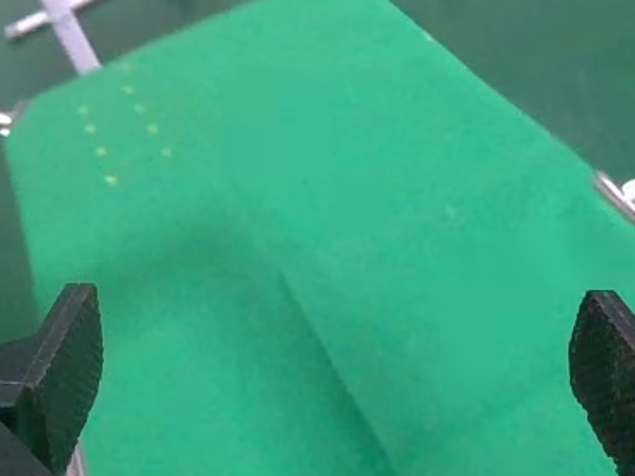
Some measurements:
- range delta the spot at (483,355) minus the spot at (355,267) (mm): -115
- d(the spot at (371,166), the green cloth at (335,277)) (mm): 169
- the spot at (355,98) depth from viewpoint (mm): 1013
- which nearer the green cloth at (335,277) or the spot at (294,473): spot at (294,473)
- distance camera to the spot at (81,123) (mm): 1174
